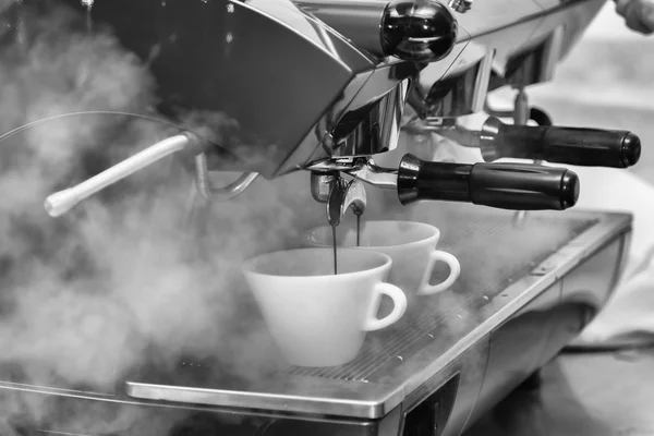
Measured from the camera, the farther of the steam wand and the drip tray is the drip tray.
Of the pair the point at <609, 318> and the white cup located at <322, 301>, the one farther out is the point at <609, 318>.
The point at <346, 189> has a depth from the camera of 106.8cm.
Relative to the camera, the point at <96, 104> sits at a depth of 100.1cm.
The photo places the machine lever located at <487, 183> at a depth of 104.5cm.
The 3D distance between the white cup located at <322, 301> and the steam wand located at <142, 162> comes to 16.8cm.
